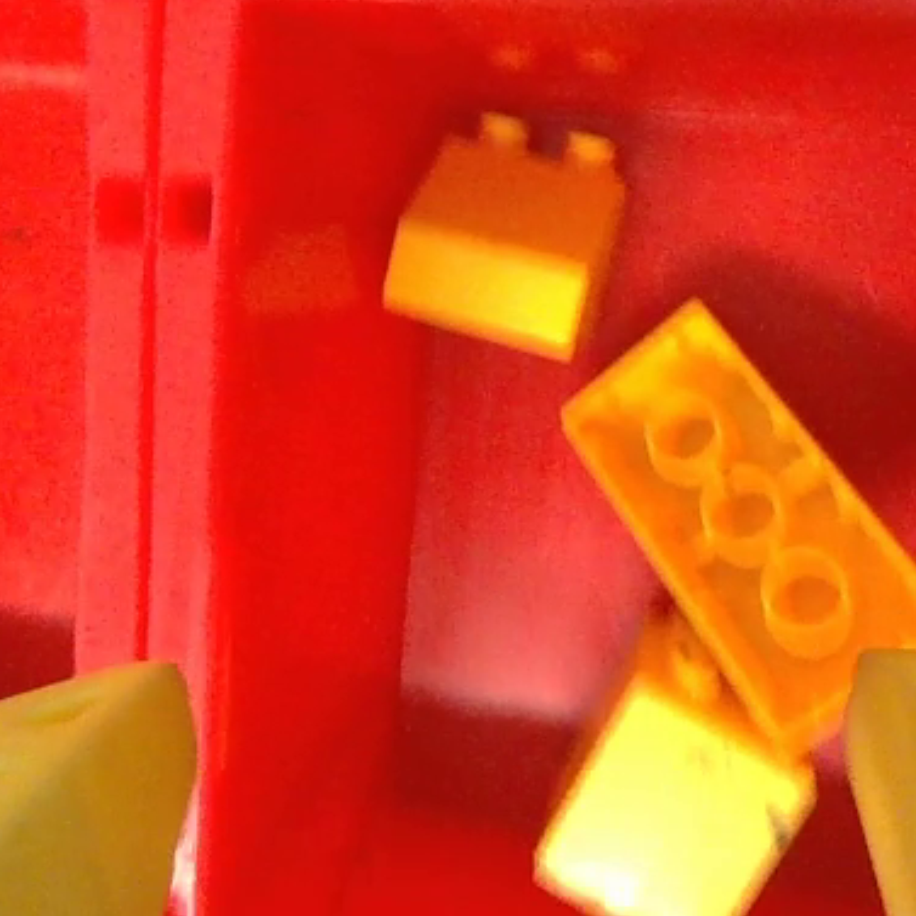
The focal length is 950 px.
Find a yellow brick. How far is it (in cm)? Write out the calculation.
Position in the image: (679, 817)
Endpoints: (591, 742), (791, 842)
Size in the image = sqrt((791 - 591)**2 + (842 - 742)**2) = 224 px
Actual size ~ 3.4 cm
Depth = focal length * actual size / size in the image = 950 * 3.4 / 224 = 14.4 cm
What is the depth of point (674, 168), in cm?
17.1
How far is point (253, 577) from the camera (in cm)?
12.4
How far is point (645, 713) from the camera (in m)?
0.150
